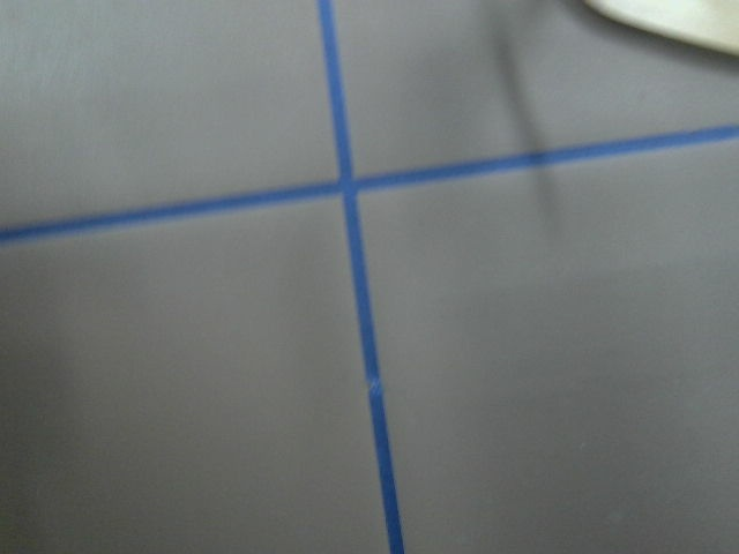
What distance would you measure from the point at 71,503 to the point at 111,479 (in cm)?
3.2

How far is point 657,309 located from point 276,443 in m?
0.27

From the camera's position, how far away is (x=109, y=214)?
1.192 ft

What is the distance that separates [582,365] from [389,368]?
0.13 m

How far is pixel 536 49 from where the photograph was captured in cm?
36.4

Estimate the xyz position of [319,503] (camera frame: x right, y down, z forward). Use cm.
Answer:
(-3.4, 15.1, 36.2)

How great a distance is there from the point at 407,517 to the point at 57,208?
316mm

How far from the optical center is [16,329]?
1.189ft

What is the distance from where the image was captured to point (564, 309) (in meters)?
0.36

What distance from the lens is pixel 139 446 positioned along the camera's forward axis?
1.188ft

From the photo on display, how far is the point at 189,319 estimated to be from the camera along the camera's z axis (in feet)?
1.19

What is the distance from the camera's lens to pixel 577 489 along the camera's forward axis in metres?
0.36

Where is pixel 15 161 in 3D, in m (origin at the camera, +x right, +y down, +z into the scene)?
(-0.241, -0.081, 0.364)

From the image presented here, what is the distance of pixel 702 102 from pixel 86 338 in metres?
0.45

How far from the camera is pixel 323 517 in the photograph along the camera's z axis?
36.2cm

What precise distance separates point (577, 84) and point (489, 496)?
285mm

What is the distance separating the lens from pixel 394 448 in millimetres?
363

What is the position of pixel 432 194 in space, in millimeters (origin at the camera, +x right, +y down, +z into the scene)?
(42, -58, 364)
